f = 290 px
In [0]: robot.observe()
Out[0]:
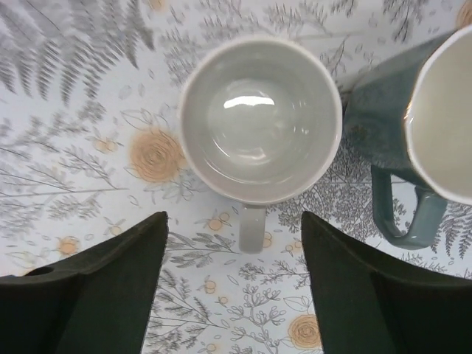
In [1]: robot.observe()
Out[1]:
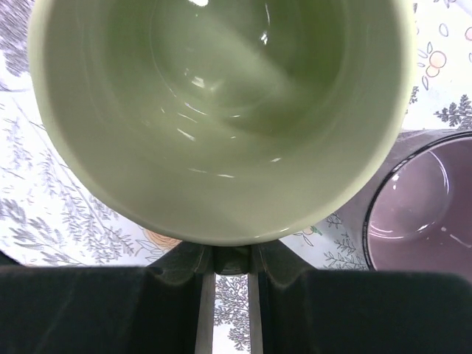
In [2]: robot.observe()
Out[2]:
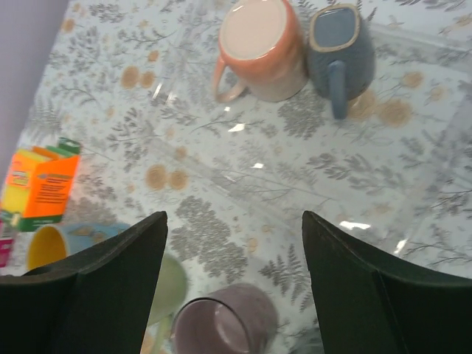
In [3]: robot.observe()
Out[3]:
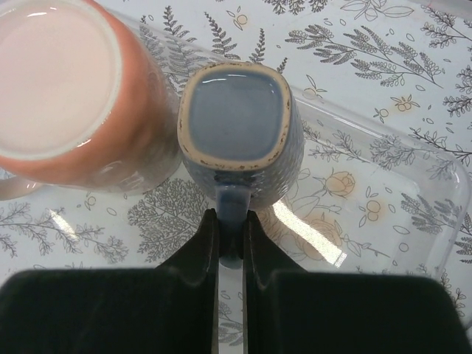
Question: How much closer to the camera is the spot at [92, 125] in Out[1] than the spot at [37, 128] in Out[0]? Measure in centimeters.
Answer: 14.5

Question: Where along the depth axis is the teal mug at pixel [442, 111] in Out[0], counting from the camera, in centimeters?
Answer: 19.0

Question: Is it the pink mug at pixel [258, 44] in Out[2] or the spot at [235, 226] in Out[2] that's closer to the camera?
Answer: pink mug at pixel [258, 44] in Out[2]

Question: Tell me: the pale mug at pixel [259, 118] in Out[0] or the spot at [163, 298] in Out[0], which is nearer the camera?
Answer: pale mug at pixel [259, 118] in Out[0]

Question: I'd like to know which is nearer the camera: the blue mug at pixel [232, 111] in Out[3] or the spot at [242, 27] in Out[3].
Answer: blue mug at pixel [232, 111] in Out[3]

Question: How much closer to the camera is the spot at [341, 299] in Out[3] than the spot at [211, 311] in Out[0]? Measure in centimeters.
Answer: 24.5

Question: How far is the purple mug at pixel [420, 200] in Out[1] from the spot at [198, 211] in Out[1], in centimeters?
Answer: 18.4

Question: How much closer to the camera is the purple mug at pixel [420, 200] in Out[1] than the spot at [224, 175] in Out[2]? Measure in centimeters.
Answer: 17.3

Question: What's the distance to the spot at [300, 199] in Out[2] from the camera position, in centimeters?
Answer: 33.7

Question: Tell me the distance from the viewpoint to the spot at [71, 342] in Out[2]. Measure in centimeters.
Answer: 6.8

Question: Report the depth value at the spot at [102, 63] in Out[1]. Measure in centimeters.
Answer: 10.3

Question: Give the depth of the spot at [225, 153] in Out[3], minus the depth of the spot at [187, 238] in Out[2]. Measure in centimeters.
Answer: -29.0

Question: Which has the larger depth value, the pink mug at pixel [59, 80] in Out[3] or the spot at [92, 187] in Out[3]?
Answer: spot at [92, 187] in Out[3]

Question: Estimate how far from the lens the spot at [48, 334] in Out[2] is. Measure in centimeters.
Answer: 6.1

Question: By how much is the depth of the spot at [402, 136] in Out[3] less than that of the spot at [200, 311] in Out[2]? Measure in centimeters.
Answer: 12.1

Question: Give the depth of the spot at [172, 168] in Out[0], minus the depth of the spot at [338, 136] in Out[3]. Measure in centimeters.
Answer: 5.1

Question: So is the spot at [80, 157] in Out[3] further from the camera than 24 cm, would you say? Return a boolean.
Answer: false

